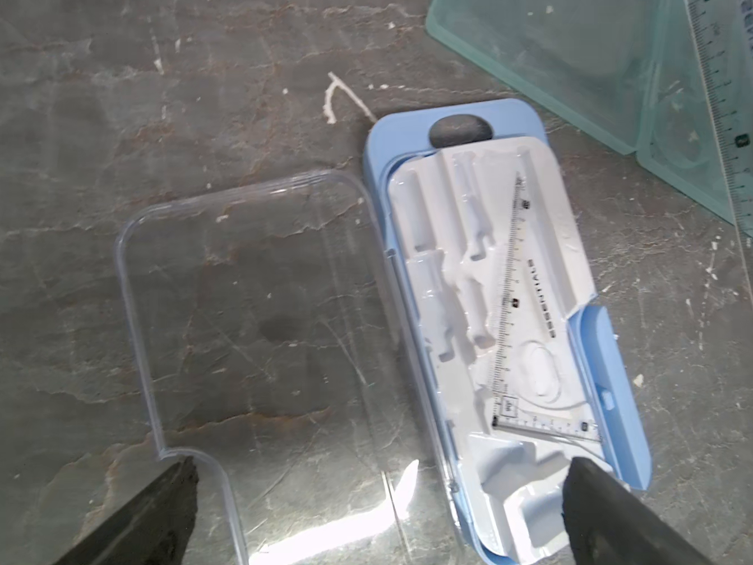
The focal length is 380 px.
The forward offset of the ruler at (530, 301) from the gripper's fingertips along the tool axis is 9.3 cm.
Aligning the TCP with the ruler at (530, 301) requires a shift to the right.
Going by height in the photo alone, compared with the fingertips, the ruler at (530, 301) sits higher.
